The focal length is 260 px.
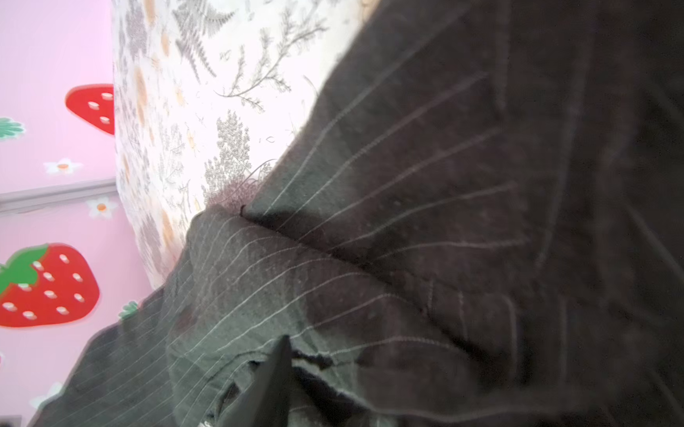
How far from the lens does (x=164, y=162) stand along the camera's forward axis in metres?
0.310

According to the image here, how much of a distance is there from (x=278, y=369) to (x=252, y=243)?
0.071 meters

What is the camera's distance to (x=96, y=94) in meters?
0.459

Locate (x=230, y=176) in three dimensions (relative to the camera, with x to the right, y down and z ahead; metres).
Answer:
(-0.084, -0.027, 0.196)

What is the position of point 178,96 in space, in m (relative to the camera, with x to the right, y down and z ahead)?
(-0.144, -0.097, 0.227)

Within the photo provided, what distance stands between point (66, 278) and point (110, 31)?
1.803 ft

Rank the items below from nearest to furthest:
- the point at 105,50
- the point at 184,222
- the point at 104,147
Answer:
the point at 184,222, the point at 105,50, the point at 104,147

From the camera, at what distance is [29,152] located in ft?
1.665

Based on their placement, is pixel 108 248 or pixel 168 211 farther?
pixel 108 248

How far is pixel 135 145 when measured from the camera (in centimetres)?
40.0

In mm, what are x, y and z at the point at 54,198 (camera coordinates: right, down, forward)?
(-693, -35, 629)

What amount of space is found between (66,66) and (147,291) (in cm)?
50.7

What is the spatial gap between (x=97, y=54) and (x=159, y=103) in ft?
0.855

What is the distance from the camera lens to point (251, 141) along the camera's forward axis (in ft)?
0.533

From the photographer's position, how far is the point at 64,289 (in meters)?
0.604

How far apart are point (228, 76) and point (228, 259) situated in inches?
4.20

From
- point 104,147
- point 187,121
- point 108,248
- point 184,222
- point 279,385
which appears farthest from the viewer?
point 108,248

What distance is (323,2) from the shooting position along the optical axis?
3.94 inches

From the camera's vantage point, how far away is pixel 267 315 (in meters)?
0.118

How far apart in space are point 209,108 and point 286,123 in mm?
95

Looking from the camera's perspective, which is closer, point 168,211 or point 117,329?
point 117,329

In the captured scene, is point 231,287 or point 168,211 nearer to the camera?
point 231,287

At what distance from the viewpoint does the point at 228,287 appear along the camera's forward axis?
0.463 ft
